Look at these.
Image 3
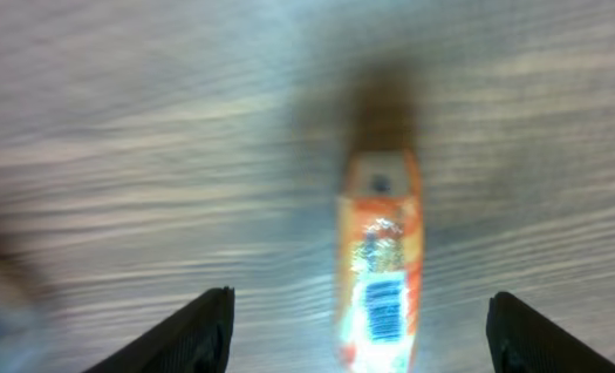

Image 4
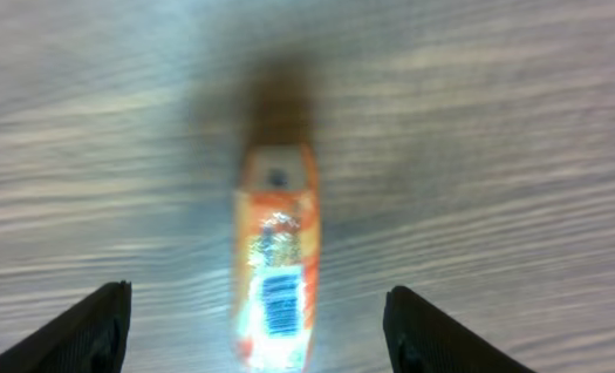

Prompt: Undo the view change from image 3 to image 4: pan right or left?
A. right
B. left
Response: B. left

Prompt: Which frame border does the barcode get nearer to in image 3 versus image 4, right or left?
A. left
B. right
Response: B. right

